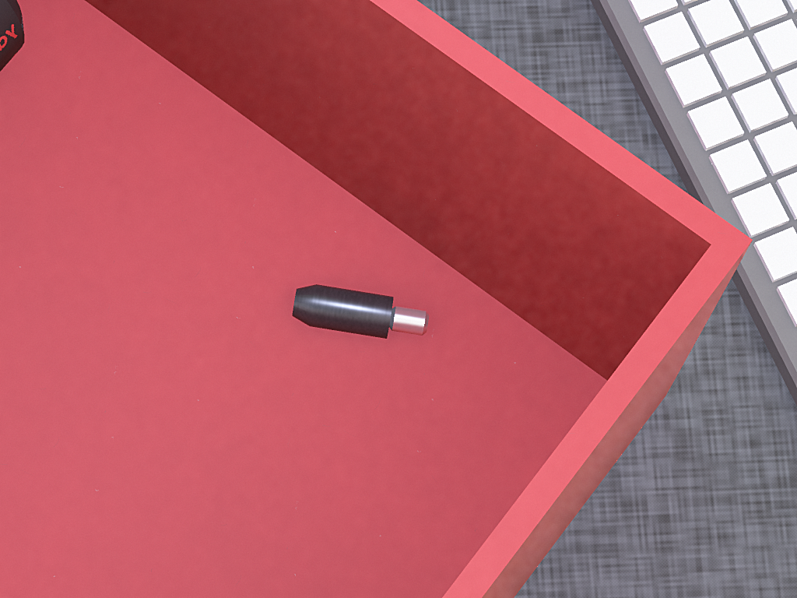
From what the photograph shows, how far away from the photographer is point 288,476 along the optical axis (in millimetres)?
1056

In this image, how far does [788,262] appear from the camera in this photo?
1.083 m

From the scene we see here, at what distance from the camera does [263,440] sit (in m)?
1.060

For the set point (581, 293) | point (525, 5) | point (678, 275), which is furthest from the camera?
point (525, 5)

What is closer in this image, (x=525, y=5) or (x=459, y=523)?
(x=459, y=523)

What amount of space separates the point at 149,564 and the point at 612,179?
0.773 feet

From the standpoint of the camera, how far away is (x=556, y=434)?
106.9 centimetres

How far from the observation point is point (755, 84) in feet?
3.637

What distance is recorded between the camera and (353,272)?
108.3cm

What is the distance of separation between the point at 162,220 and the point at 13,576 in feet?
0.476

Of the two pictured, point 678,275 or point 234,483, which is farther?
point 234,483

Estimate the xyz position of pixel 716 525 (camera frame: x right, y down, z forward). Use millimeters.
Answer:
(116, 83, 1066)

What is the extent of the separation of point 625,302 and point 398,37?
0.130 m

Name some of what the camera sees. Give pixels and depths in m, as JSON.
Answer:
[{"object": "plug", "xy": [356, 312], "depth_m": 1.062}]

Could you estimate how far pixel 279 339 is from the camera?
107.3 centimetres

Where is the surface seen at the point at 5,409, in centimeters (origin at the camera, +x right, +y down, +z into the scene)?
(-14.3, 4.0, 105.6)

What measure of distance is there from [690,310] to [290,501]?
0.206 m

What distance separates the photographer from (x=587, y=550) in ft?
3.474
